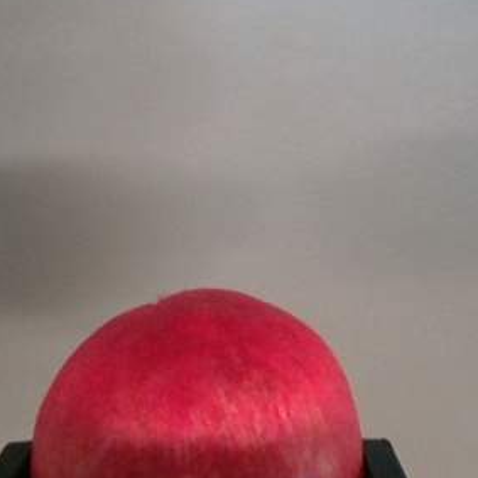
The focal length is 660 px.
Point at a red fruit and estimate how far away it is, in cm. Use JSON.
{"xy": [198, 441], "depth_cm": 11.7}
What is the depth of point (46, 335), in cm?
32.7
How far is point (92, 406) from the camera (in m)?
0.125
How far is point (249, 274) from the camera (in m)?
0.331
